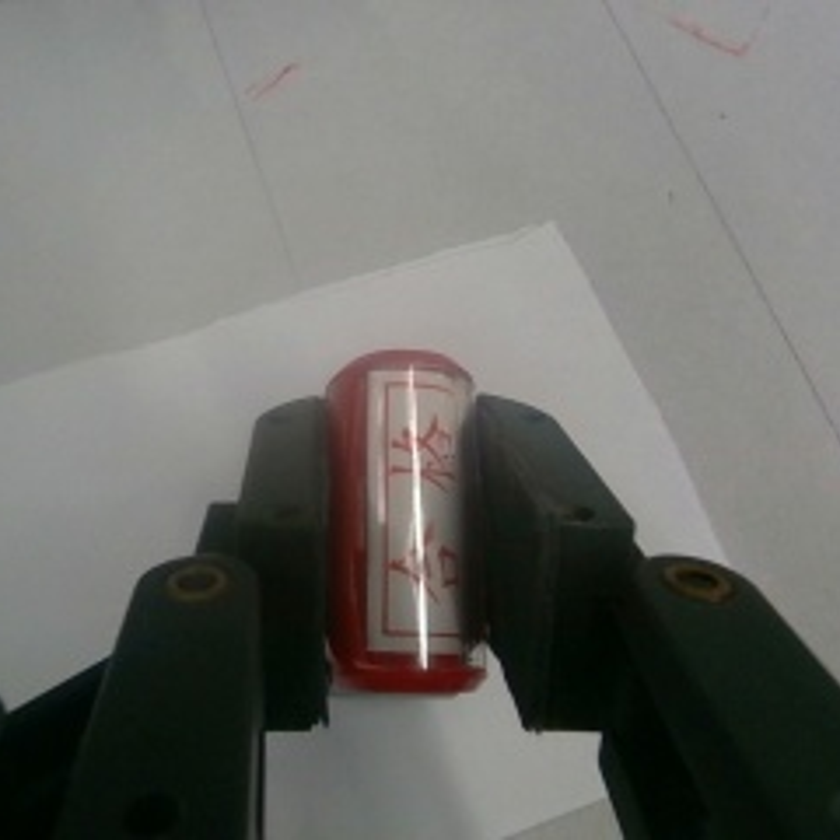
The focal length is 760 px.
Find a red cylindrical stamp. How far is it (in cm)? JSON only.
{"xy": [400, 638], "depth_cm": 8.3}
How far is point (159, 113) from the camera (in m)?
0.17
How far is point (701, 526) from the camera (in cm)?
14.1
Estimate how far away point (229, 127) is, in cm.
16.6
